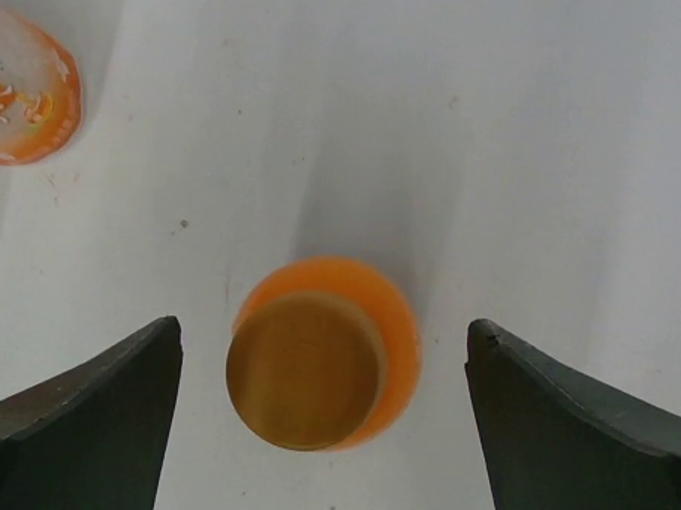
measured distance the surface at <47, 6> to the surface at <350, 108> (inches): 6
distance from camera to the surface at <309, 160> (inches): 10
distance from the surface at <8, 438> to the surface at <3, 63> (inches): 7
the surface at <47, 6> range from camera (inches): 11
